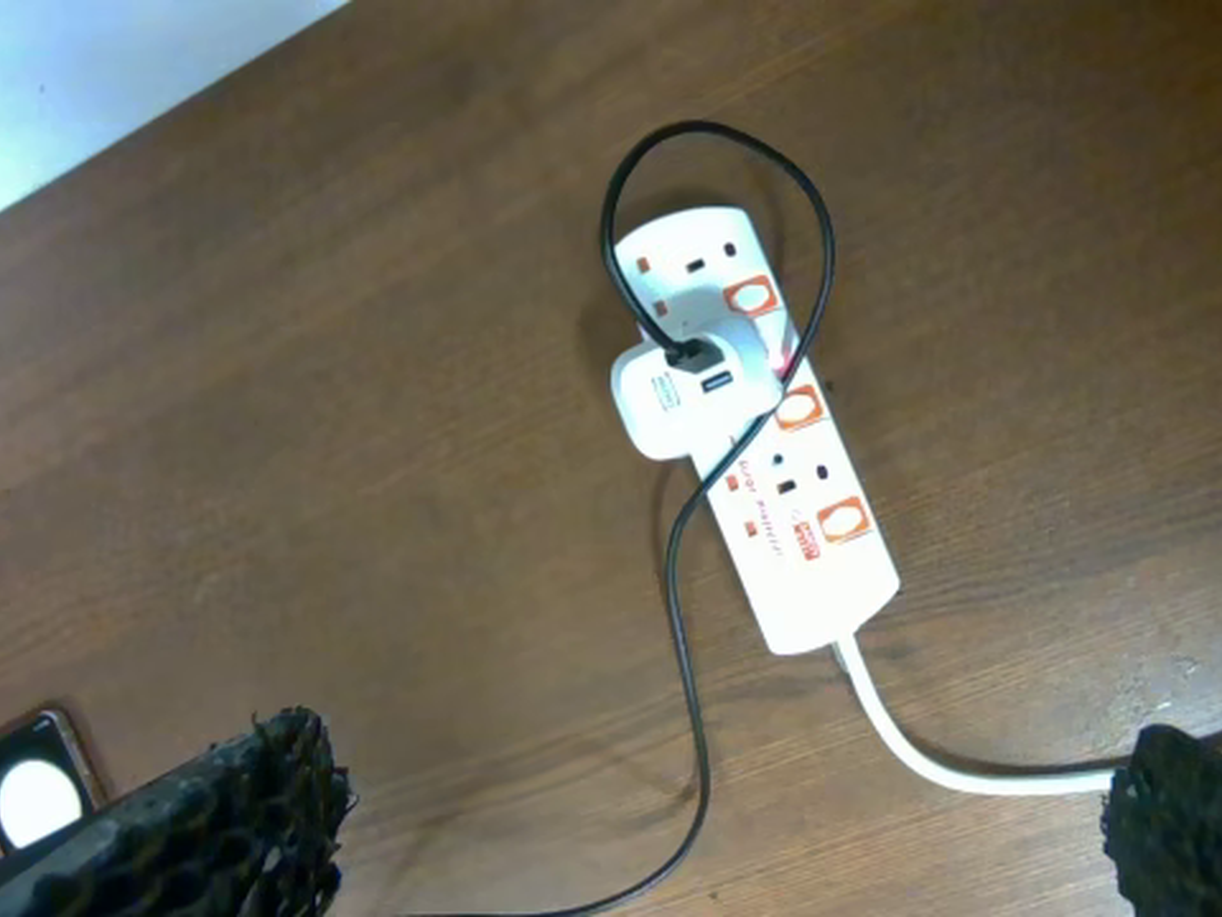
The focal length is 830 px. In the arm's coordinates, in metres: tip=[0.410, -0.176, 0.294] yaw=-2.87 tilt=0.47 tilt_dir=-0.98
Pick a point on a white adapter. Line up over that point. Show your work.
White adapter: at (790, 508)
Spot straight below the gripper: (839, 547)
Offset right in the picture ≈ -0.022 m
Offset up in the picture ≈ 0.018 m
Picture right, in the arm's axes = (cos(yaw), sin(yaw)) = (cos(-2.87), sin(-2.87)) = (-0.963, -0.268)
Picture up, in the arm's axes = (-sin(yaw), cos(yaw)) = (0.268, -0.963)
Move = offset right · picture right + offset up · picture up = -0.022 · (-0.963, -0.268) + 0.018 · (0.268, -0.963) = (0.026, -0.011) m
Target = tip + move = (0.410, -0.176) + (0.026, -0.011) = (0.436, -0.187) m
Distance to move = √(0.026² + (-0.011)²) = 0.028 m
Lined up already (within 0.02 m)? 0.028 ≥ 0.02, so no
